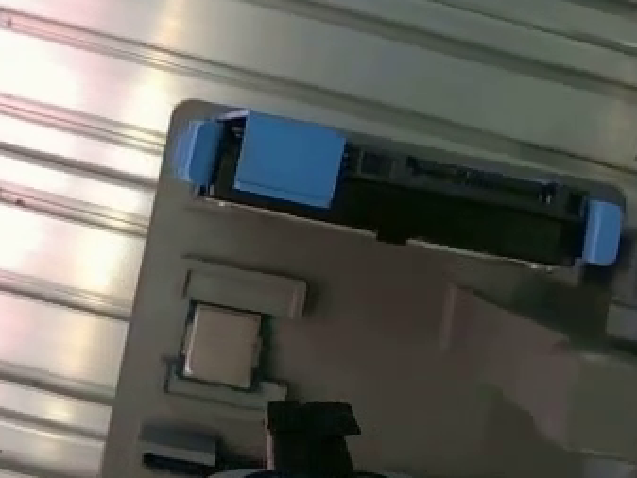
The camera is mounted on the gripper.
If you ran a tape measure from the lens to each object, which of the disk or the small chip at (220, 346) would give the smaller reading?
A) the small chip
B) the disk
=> B) the disk
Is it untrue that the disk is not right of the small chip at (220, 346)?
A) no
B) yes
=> B) yes
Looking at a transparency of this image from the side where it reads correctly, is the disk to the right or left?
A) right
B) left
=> A) right
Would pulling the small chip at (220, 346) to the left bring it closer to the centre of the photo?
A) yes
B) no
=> B) no
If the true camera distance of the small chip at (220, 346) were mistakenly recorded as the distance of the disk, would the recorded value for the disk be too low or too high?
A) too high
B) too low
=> A) too high
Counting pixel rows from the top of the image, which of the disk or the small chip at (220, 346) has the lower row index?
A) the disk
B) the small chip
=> A) the disk
